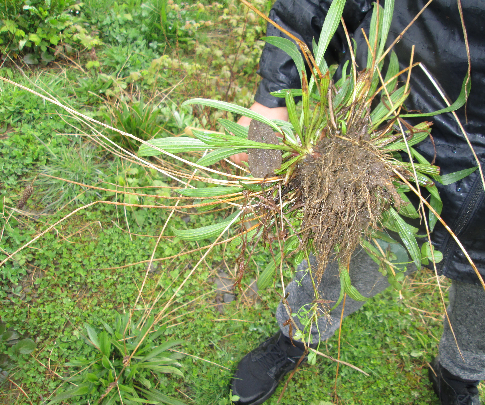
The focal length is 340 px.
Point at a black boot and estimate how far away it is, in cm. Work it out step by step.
Position in the image: (265, 369)
Edges: (235, 402), (294, 341)
Size in pixels = √((294 - 235)² + (402 - 341)²) = 85 px
True size ≈ 18.5 cm
Distance from the camera = focal length · true size / size in pixels = 340 · 18.5 / 85 = 74.0 cm
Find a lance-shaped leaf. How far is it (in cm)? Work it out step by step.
Position in the image: (233, 110)
Edges: (185, 101), (282, 132)
Size in pixels = √((282 - 185)² + (132 - 101)²) = 102 px
True size ≈ 13.4 cm
Distance from the camera = focal length · true size / size in pixels = 340 · 13.4 / 102 = 44.7 cm
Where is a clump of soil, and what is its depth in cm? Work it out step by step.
Position in the image: (343, 192)
Edges: (318, 280), (359, 119)
Size in pixels = √((359 - 318)² + (280 - 119)²) = 166 px
True size ≈ 20.5 cm
Distance from the camera = focal length · true size / size in pixels = 340 · 20.5 / 166 = 42.0 cm
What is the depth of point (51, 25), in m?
0.917
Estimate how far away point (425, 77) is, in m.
0.480
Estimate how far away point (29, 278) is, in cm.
76.4
